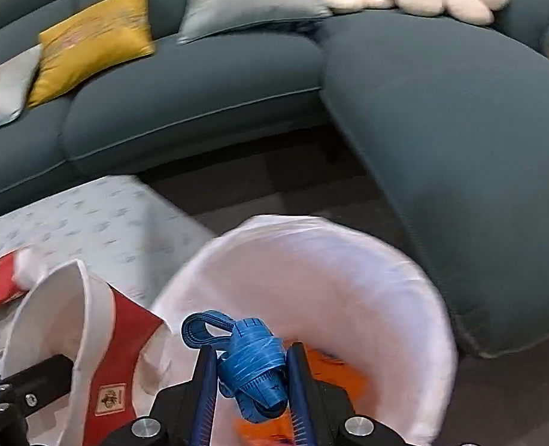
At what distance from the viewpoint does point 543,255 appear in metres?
0.40

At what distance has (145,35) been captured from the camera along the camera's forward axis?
97.4 cm

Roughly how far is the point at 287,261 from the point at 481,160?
0.36 m

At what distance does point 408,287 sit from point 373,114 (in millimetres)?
450

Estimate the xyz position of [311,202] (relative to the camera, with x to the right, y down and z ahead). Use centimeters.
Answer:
(10.4, -5.9, 105.9)

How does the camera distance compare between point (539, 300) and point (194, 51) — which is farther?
point (194, 51)

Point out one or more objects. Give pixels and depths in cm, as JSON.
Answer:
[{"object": "crumpled blue strap", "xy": [250, 360], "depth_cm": 10.7}, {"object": "white-lined round trash bin", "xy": [370, 295], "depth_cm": 36.1}, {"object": "red-and-white paper cup", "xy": [95, 342], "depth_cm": 12.1}]

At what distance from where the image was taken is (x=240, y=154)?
1.25 meters

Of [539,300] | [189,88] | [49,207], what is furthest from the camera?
[189,88]

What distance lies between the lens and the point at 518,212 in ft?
1.45

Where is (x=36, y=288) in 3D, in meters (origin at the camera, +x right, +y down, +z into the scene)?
(-0.097, 0.024, 0.127)

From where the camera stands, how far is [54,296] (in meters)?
0.13

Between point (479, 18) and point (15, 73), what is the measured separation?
1.51m

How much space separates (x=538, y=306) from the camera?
1.244ft

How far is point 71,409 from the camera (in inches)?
4.27

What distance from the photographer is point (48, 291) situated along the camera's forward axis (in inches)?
5.14

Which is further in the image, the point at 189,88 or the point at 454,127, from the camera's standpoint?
the point at 189,88

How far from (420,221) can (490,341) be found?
20.8 centimetres
